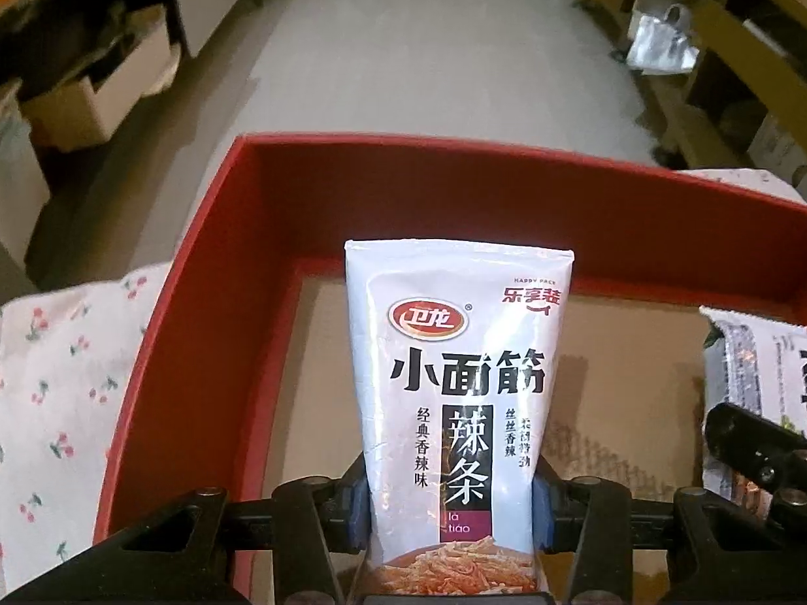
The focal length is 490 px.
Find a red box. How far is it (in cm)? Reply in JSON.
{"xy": [281, 208], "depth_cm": 18.5}
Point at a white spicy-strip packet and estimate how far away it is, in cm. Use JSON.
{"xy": [455, 326], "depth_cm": 13.3}
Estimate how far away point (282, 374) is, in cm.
18.6
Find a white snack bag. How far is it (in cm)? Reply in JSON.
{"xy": [768, 367], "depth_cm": 14.8}
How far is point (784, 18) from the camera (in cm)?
38.7
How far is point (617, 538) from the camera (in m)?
0.077
